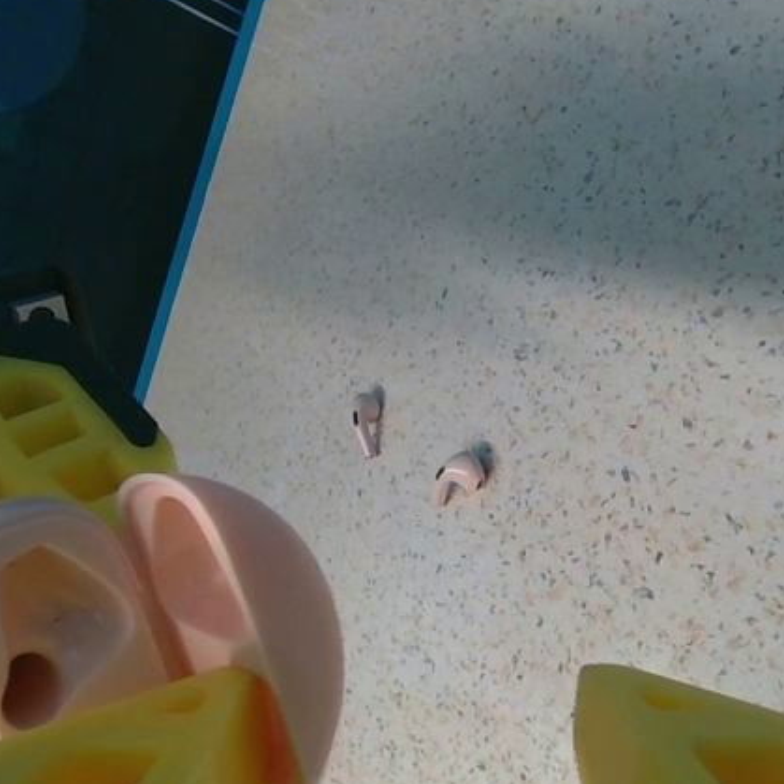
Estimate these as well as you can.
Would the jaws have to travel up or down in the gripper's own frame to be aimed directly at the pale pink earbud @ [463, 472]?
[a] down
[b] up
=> [a] down
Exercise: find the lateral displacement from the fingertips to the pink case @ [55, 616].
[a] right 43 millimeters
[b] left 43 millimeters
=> [b] left 43 millimeters
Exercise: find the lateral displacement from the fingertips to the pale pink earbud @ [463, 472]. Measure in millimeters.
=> right 19 millimeters
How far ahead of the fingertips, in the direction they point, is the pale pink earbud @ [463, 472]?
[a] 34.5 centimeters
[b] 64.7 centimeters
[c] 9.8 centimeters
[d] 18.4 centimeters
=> [d] 18.4 centimeters
